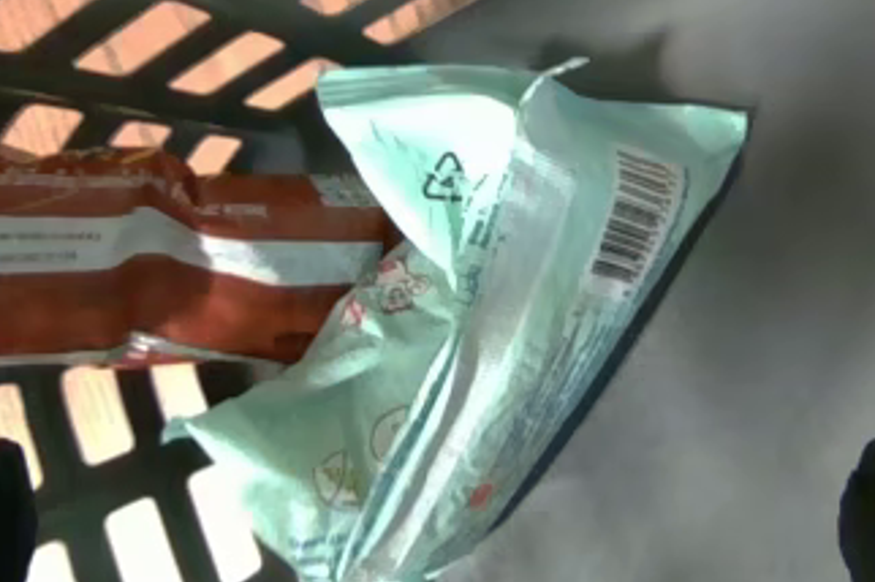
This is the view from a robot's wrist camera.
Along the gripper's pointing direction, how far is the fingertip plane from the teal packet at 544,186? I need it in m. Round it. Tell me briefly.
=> About 0.06 m.
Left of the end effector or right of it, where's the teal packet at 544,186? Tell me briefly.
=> The teal packet at 544,186? right.
